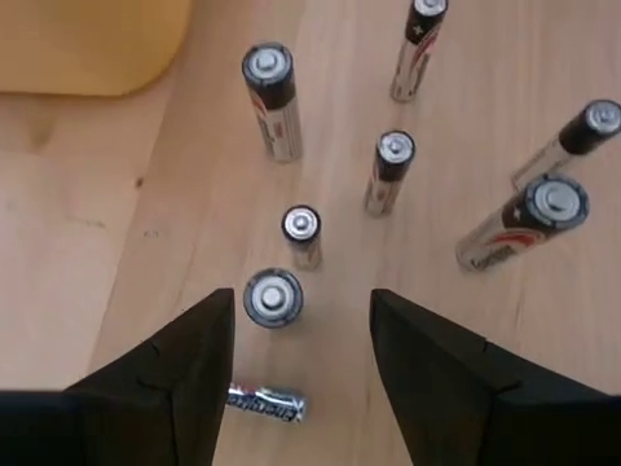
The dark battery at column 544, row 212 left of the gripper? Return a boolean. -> False
